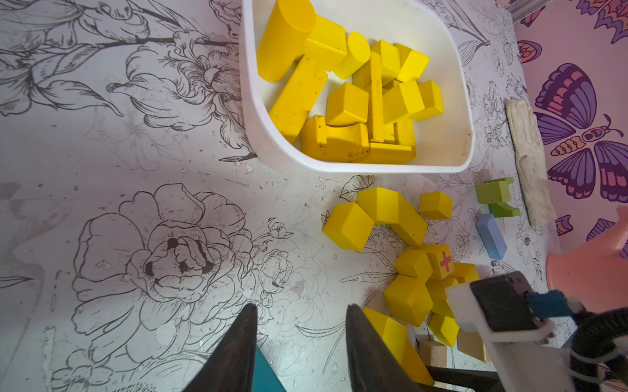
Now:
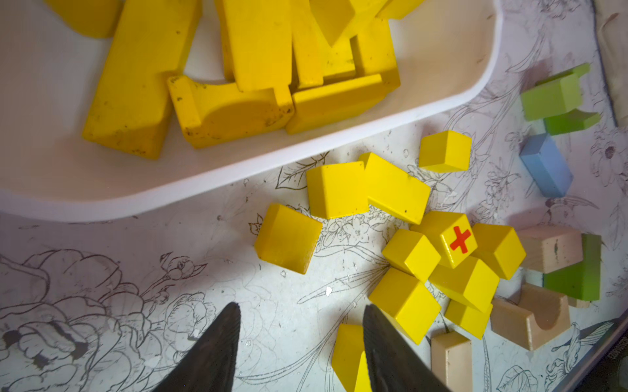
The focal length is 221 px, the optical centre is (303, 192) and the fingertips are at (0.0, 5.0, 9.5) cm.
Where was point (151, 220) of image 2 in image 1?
[269, 193]
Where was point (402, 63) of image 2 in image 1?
[418, 145]
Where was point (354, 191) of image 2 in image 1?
[391, 207]
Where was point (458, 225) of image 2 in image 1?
[445, 251]
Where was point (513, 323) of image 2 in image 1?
[473, 342]
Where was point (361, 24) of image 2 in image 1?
[402, 118]
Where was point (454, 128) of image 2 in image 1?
[441, 191]
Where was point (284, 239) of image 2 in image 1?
[353, 225]
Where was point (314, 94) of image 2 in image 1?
[379, 146]
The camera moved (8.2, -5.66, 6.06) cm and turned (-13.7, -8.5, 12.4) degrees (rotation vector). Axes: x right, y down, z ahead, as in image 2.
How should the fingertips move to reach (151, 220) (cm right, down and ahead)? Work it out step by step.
In image 1: (269, 193)
Lens distortion: small
Corrected for the turn = (269, 193) rotated by (13.7, 8.5, -12.4) degrees = (297, 144)
Shift in x = 297 − 151 = 146 px
Pixels from centre = 297 − 303 = -6 px
Depth = (focal length × move right − pixels from centre × move ahead) / shift = (221 × 8.2 − (-6) × 6.06) / 146 = (1812.2 − (-36.36)) / 146 = 1848.56 / 146 = 12.7 cm
Right of the camera = (x − centre x) × depth / focal length = (151 − 303) × 12.7 / 221 = -8.7 cm
Down from the camera = (y − centre y) × depth / focal length = (220 − 192) × 12.7 / 221 = 1.6 cm
Offset = (right, down, depth) − fingertips = (-8.7, 1.6, 12.7) − (0.0, 5.0, 9.5) = (-8.7, -3.4, 3.2) cm
Between the fingers? no
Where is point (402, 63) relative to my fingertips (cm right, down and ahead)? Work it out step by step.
In image 1: (418, 145)
Lens distortion: small
Corrected for the turn = (418, 145) rotated by (13.7, 8.5, -12.4) degrees = (457, 44)
Shift in x = 457 − 402 = 55 px
Pixels from centre = 457 − 303 = 154 px
Depth = (focal length × move right − pixels from centre × move ahead) / shift = (221 × 8.2 − 154 × 6.06) / 55 = (1812.2 − 933.24) / 55 = 878.96 / 55 = 16.0 cm
Right of the camera ≈ 7.2 cm
Down from the camera ≈ -8.8 cm
Offset = (right, down, depth) − fingertips = (7.2, -8.8, 16.0) − (0.0, 5.0, 9.5) = (7.2, -13.8, 6.5) cm
Between the fingers? no
